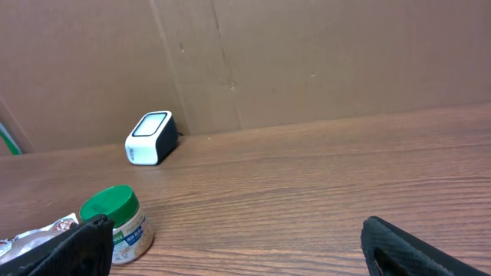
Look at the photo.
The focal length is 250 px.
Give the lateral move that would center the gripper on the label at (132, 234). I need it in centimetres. left by 14.4 cm
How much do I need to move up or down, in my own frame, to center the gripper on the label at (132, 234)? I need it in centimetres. down by 17.5 cm
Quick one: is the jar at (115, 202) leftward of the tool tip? yes
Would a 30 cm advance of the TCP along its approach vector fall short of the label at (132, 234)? no
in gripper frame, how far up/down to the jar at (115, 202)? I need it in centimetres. down by 13.5 cm
